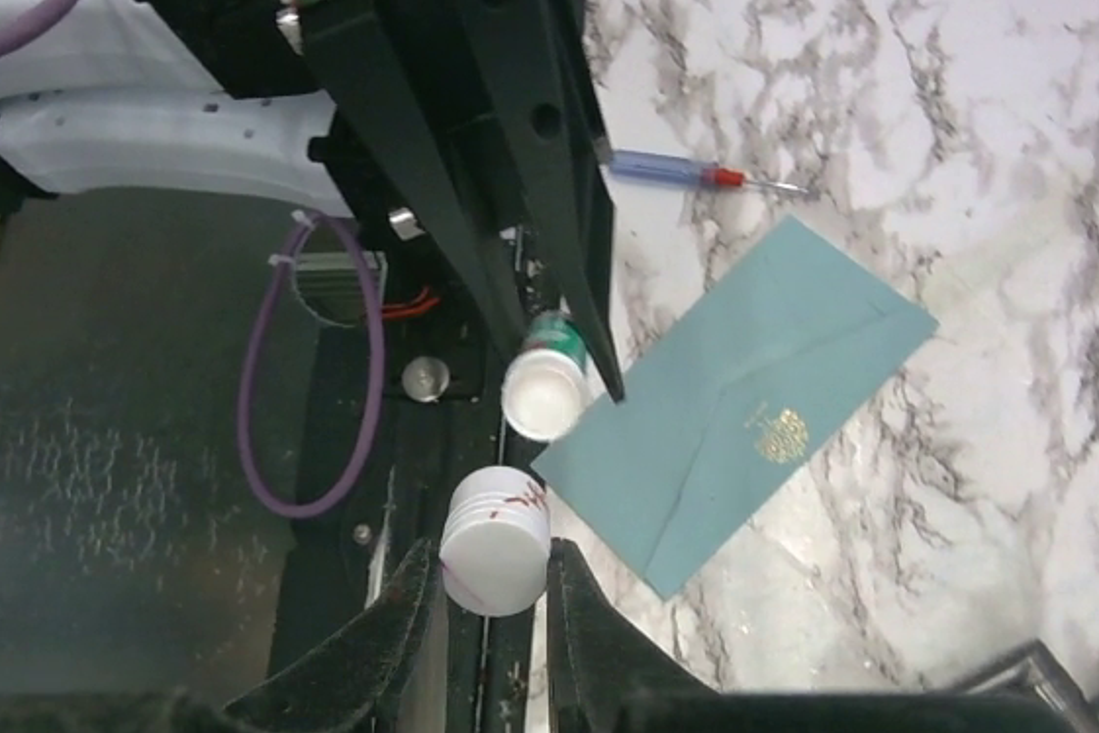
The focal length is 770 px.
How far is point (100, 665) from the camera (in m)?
0.462
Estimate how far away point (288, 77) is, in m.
0.312
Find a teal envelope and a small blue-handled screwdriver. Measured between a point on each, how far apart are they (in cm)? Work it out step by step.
Teal envelope: at (798, 334), depth ≈ 44.4 cm
Small blue-handled screwdriver: at (633, 165), depth ≈ 48.5 cm
Offset in the image plane ≈ 14.5 cm
Depth offset = 48.5 − 44.4 = 4.1 cm
Distance = √(offset in the image plane² + depth offset²) = √(14.5² + 4.1²) = 15.1 cm
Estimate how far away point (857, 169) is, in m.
0.468
